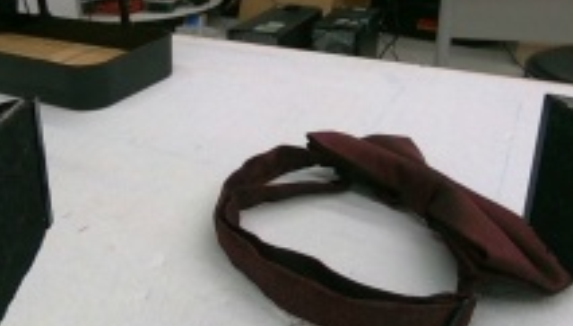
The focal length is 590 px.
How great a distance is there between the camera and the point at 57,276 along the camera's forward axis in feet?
0.694

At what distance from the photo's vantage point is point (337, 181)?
0.890 ft

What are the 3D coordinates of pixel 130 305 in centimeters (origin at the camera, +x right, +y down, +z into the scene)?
(-5.3, 4.8, 19.9)

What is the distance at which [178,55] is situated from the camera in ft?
1.523

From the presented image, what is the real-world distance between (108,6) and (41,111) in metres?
2.500

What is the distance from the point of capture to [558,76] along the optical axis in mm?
1123

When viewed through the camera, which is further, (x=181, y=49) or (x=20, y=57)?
(x=181, y=49)

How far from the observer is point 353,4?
2787 millimetres

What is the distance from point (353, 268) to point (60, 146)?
0.584ft

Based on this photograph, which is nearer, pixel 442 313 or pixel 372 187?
pixel 442 313

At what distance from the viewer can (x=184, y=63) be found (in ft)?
1.458

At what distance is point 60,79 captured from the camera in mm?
352

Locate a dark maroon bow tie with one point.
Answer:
(388, 214)

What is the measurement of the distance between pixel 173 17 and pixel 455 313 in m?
2.831

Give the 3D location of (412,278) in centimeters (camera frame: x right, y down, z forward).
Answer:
(4.4, 4.0, 21.7)

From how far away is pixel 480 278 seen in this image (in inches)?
8.04

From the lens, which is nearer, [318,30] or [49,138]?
[49,138]
